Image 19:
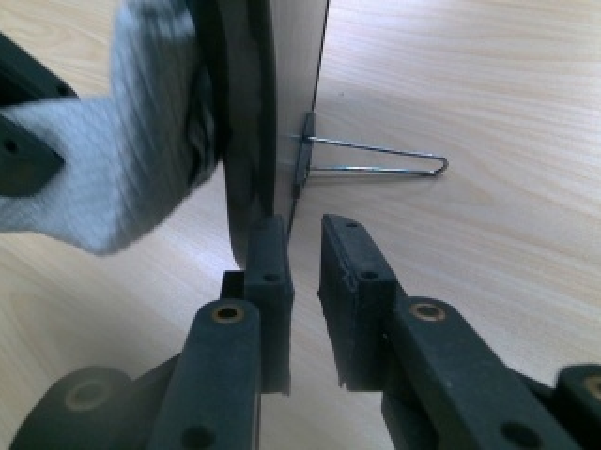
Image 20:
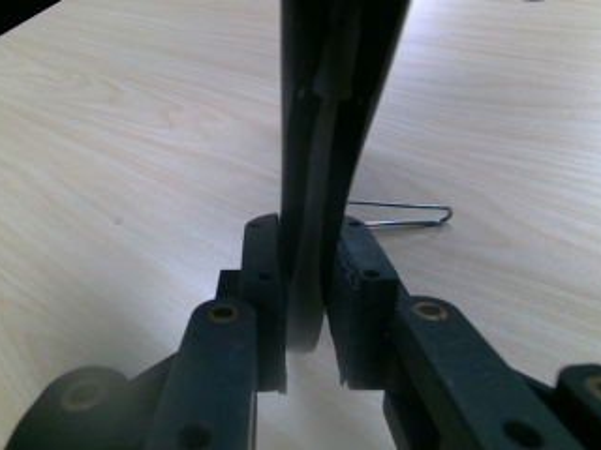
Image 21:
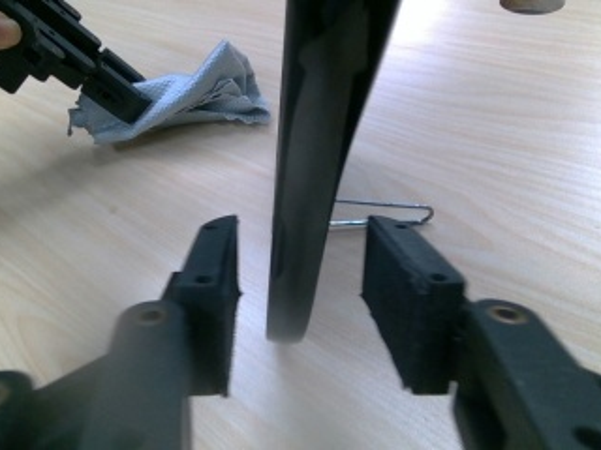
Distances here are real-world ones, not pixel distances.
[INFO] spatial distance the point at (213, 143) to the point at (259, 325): 0.147 m
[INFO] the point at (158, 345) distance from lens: 0.063 m
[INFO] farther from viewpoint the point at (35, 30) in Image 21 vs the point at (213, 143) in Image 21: the point at (213, 143) in Image 21
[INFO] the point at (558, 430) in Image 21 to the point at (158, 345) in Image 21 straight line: 0.054 m
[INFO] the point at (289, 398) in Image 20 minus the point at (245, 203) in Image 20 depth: -0.074 m
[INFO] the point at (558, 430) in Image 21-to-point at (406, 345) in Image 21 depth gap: 0.034 m
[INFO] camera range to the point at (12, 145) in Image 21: 0.313 m
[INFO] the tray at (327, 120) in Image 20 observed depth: 0.062 m
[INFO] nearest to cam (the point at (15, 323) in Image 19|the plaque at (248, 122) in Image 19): the plaque at (248, 122) in Image 19
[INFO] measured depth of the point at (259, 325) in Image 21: 0.196 m
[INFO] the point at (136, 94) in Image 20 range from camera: 0.345 m
